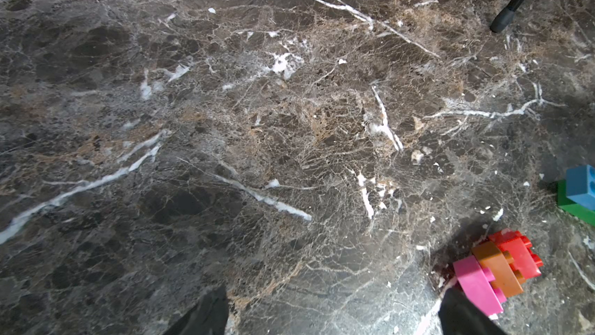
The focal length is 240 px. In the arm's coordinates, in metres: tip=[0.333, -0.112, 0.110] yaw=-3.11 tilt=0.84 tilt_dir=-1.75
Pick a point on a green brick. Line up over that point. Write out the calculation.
Green brick: pixel (594, 217)
Going straight down, the gripper lands at: (301, 279)
Gap right in the picture ≈ 0.317 m
Gap up in the picture ≈ 0.051 m
Picture right, in the arm's axes = (cos(yaw), sin(yaw)) = (cos(-3.11), sin(-3.11)) = (-1.000, -0.032)
Picture up, in the arm's axes = (-sin(yaw), cos(yaw)) = (0.032, -1.000)
Move = gap right × picture right + gap up × picture up = 0.317 × (-1.000, -0.032) + 0.051 × (0.032, -1.000) = (-0.315, -0.061) m
Goal = tip + move = (0.333, -0.112) + (-0.315, -0.061) = (0.018, -0.173) m
Length of the move = √((-0.315)² + (-0.061)²) = 0.321 m
Lined up to begin with (within 0.02 m)? 0.321 ≥ 0.02, so no
